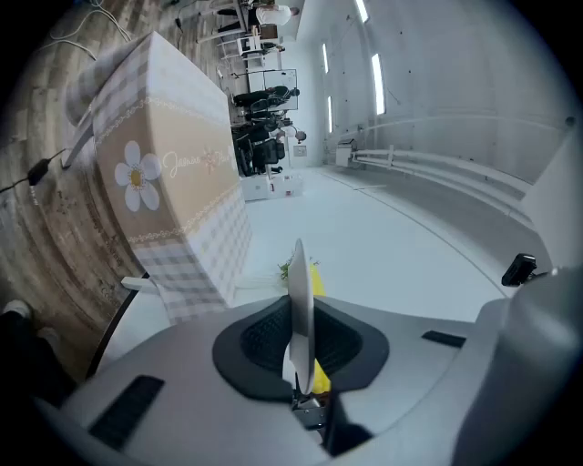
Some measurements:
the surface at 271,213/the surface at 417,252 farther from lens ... surface at 271,213
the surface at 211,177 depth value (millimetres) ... 483
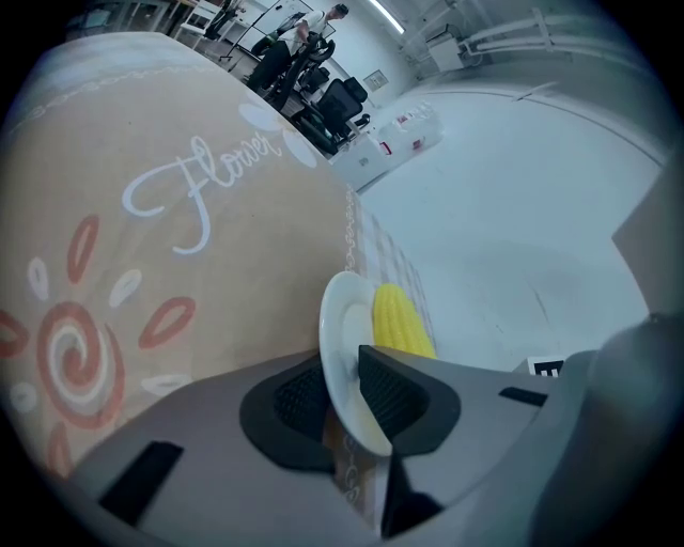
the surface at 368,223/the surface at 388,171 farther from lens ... surface at 388,171
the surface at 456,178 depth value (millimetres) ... 597
